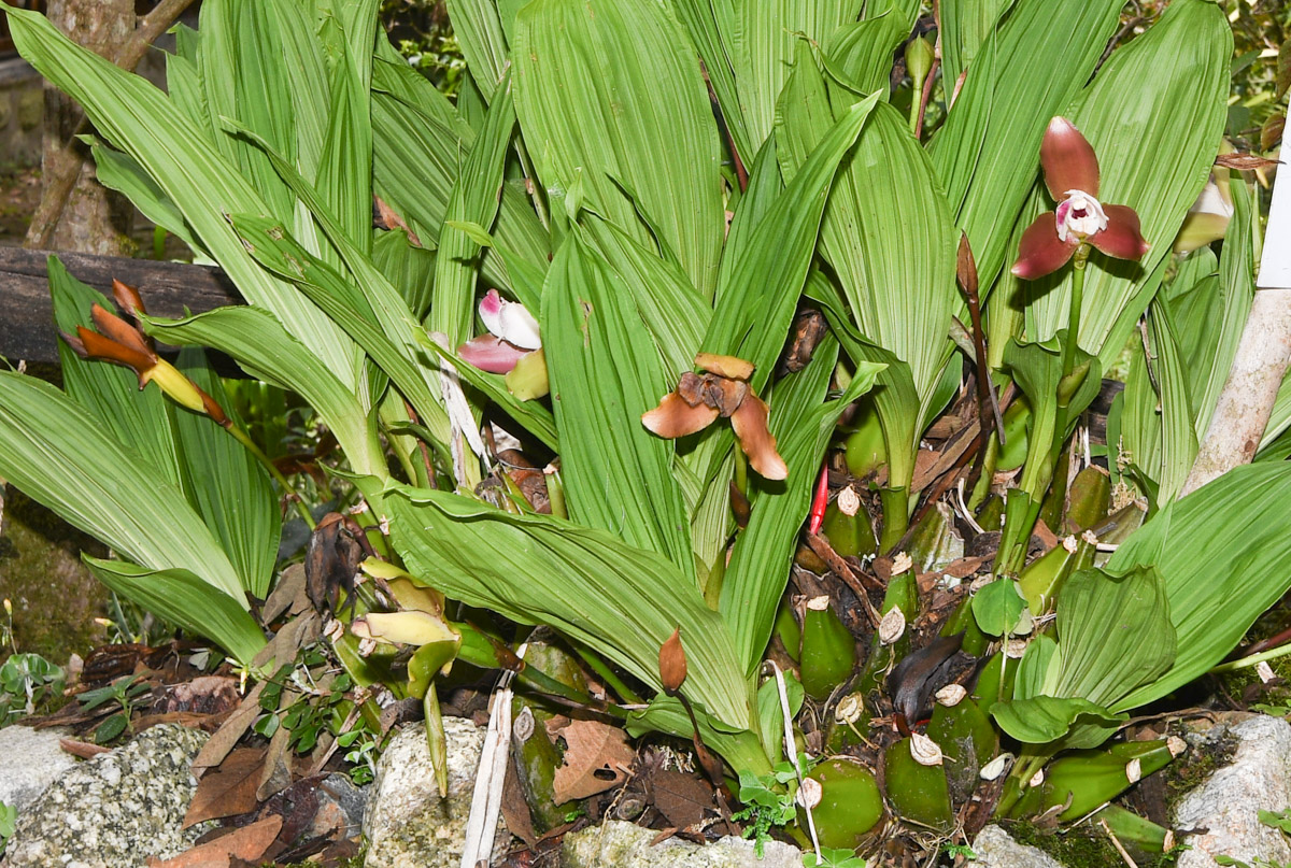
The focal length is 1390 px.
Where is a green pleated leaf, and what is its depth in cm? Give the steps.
Pixel: (882, 258)
Opposite edges: (805, 50), (909, 480)
Size in pixels = √((909 − 805)² + (480 − 50)²) = 442 px
Real size ≈ 27.4 cm
Distance = focal length × real size / size in pixels = 1390 × 27.4 / 442 = 86.2 cm
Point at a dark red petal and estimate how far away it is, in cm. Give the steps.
Pixel: (757, 438)
Opposite edges: (743, 399), (774, 478)
Size in pixels = √((774 − 743)² + (478 − 399)²) = 85 px
Real size ≈ 4.6 cm
Distance = focal length × real size / size in pixels = 1390 × 4.6 / 85 = 75.2 cm
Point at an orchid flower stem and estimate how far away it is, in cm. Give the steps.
Pixel: (1074, 309)
Opposite edges: (1066, 376), (1082, 243)
Size in pixels = √((1082 − 1066)² + (376 − 243)²) = 134 px
Real size ≈ 7.9 cm
Distance = focal length × real size / size in pixels = 1390 × 7.9 / 134 = 81.9 cm
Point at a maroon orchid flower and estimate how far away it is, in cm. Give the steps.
Pixel: (1074, 210)
Opposite edges: (1066, 262), (1069, 121)
Size in pixels = √((1069 − 1066)² + (262 − 121)²) = 141 px
Real size ≈ 8.3 cm
Distance = focal length × real size / size in pixels = 1390 × 8.3 / 141 = 81.8 cm
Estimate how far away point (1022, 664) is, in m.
0.864
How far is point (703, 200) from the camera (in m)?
0.912
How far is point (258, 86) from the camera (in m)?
1.010
